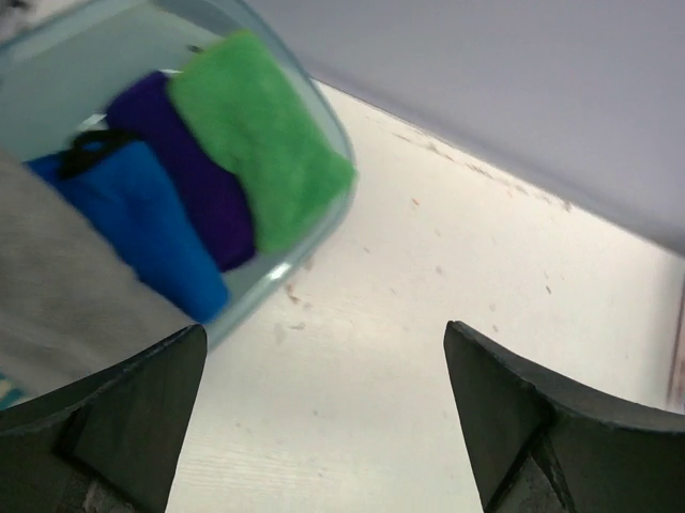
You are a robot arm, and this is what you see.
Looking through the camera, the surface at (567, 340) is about 57 centimetres away.
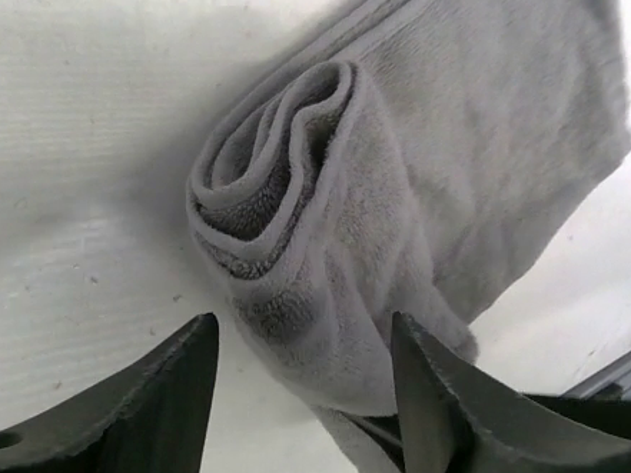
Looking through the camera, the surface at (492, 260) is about 33 centimetres away.
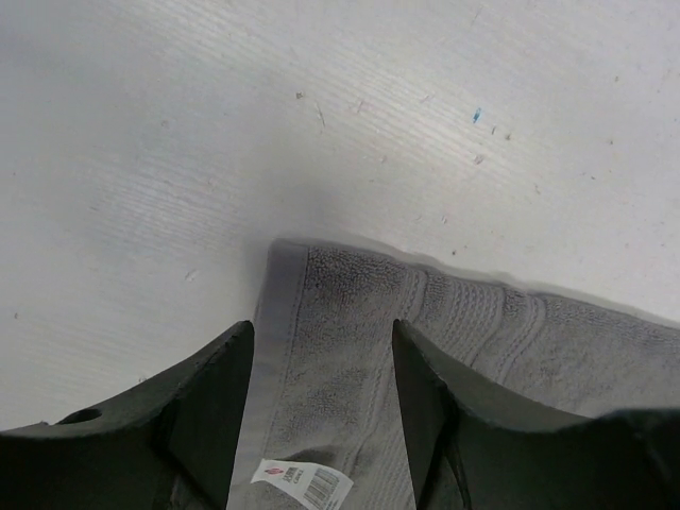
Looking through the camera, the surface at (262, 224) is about 19 centimetres away.
